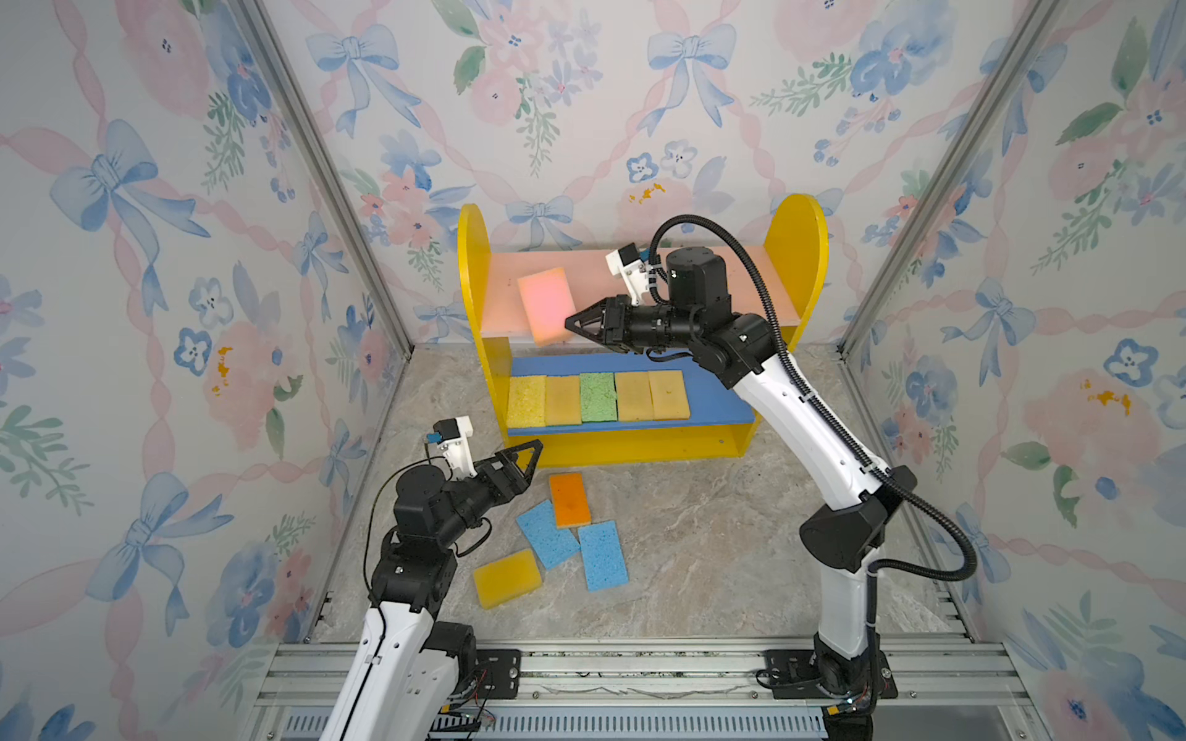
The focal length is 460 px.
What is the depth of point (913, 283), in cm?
102.5
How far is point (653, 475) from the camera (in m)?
1.00
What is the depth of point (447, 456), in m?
0.65
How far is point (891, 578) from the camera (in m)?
0.86
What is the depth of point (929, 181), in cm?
91.9
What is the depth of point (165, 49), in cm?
57.0
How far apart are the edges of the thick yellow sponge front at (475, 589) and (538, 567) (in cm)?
11.9
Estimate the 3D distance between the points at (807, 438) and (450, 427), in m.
0.47
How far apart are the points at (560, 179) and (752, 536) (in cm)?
81.1
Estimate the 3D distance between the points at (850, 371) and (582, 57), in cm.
98.4
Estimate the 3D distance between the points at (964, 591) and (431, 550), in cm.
96.5
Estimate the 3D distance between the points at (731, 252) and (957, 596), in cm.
84.9
